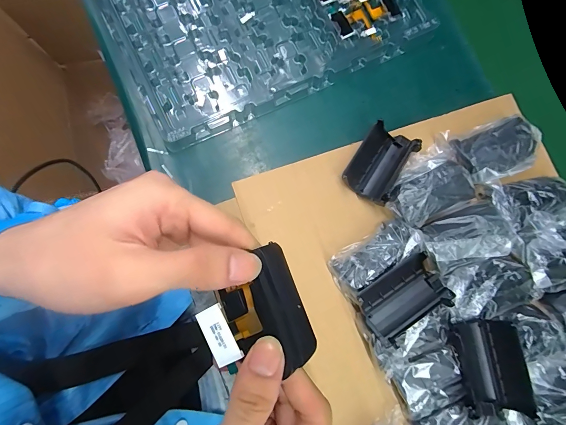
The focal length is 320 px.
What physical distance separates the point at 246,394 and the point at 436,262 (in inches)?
7.92

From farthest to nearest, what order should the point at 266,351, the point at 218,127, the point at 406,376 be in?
the point at 218,127, the point at 406,376, the point at 266,351

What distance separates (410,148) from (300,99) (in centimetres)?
11.8

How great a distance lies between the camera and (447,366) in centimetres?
26.0

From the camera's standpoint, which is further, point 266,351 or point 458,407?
point 458,407

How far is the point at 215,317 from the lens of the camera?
0.569 feet

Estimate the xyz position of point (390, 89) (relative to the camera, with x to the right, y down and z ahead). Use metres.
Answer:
(0.112, -0.129, 0.331)

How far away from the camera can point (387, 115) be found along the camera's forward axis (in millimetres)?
327

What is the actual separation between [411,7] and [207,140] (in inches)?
10.06

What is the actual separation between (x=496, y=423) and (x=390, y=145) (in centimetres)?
24.7

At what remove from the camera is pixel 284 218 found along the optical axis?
29.4 centimetres

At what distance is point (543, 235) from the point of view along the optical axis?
26.9cm

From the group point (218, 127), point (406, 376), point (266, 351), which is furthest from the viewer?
point (218, 127)

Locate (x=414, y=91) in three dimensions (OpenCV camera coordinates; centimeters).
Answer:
(13.6, -12.5, 33.0)

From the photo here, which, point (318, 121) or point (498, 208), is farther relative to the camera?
point (318, 121)

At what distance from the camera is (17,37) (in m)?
0.68

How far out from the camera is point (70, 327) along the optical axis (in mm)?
327

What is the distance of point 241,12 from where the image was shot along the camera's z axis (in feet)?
1.09

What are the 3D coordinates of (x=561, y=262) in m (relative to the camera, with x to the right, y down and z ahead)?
(0.230, 0.041, 0.263)

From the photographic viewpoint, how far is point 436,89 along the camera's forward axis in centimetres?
32.8

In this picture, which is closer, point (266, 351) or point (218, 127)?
point (266, 351)

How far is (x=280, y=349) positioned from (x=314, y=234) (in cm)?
14.3

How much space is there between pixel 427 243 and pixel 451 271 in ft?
0.11
